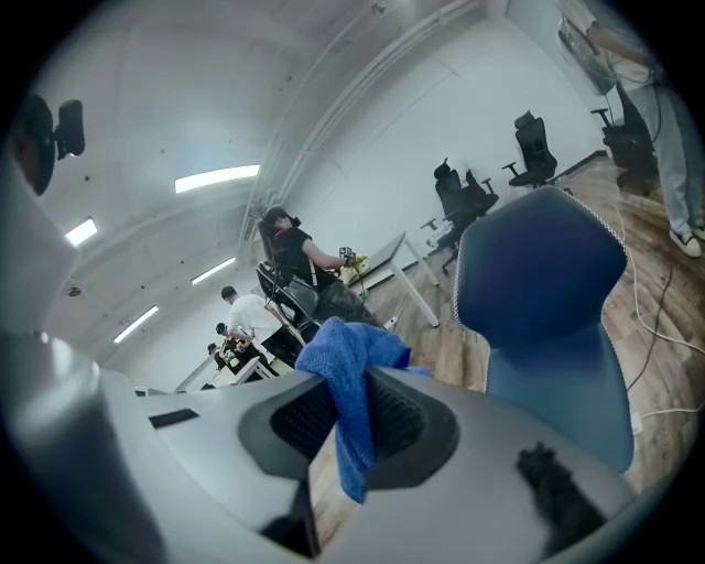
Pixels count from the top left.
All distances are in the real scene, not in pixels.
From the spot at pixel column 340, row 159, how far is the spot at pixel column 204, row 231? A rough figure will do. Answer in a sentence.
The distance from the spot at pixel column 340, row 159 to the spot at pixel column 204, row 231 is 3.1 metres.
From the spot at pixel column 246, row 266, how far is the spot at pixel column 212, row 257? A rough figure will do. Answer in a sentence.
The distance from the spot at pixel column 246, row 266 to the spot at pixel column 212, row 257 is 1.2 metres.
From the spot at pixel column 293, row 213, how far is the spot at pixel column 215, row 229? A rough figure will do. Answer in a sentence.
The distance from the spot at pixel column 293, row 213 to the spot at pixel column 215, row 229 is 1.8 metres.
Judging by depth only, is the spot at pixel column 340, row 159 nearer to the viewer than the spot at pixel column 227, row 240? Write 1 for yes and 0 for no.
1
